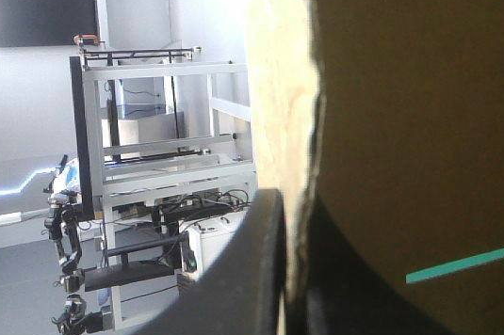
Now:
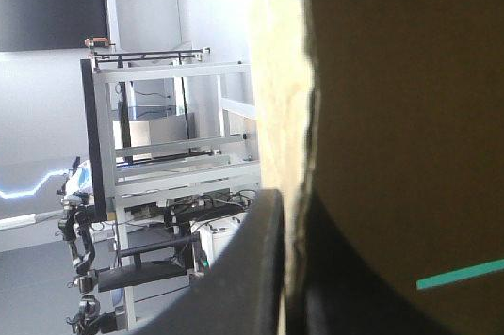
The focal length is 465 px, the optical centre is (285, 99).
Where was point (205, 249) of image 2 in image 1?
[194, 249]
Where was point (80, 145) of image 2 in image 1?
[67, 143]
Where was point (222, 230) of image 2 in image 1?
[211, 229]
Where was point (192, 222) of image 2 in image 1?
[180, 222]
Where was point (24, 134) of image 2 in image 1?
[10, 131]
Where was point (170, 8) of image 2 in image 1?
[161, 7]
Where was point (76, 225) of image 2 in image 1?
[63, 224]
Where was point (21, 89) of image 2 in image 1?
[8, 86]
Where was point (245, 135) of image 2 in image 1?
[235, 135]
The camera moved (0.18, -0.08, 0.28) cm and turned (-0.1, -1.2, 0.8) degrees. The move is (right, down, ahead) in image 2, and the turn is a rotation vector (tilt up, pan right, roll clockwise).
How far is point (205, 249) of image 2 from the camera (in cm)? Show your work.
In image 1: (194, 249)
Lens distortion: small
With the camera's turn undone = (194, 249) rotated by (0.1, 1.2, -0.8) degrees = (206, 249)
Disparity in x = 206 - 205 = 1 px, too small to triangulate
Estimated depth: about 237.4 cm
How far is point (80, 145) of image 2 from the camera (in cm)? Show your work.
In image 1: (67, 143)
Lens distortion: small
With the camera's turn undone = (67, 143) rotated by (0.1, 1.2, -0.8) degrees = (79, 145)
Disparity in x = 79 - 80 = -1 px, too small to triangulate
Estimated depth: about 399.8 cm
